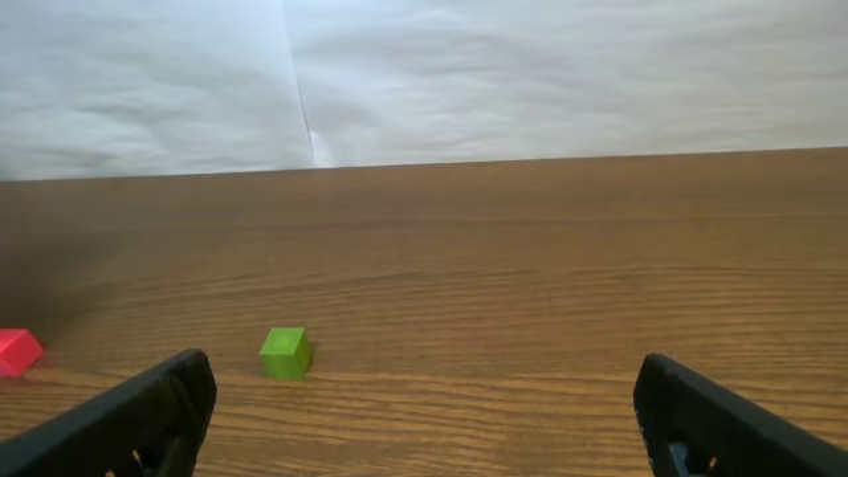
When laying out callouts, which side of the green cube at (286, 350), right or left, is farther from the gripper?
left
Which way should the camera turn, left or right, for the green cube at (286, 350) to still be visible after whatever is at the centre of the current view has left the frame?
left
